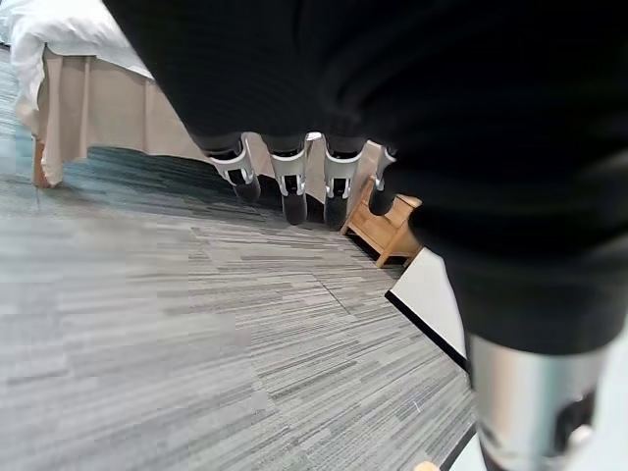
Tell me how far it is between the point at [200, 72] and the point at [143, 93]. (Unit: m)
Answer:
1.235 meters.
What's the range from the camera to the point at [432, 396]? (Unit: m)
Answer:
0.908 meters.
Calculate the distance from the point at [432, 396] to the point at [26, 36]. (Unit: m)
Answer:
1.481 meters.
What's the camera depth reading for the point at [143, 93]? (Unit: m)
Answer:
1.035 meters.
depth from camera for the point at [26, 36]
(Unit: m)
Answer:
0.777 meters.
Which is nearer in depth, the point at [490, 367] or the point at [117, 225]?
Answer:
The point at [490, 367].
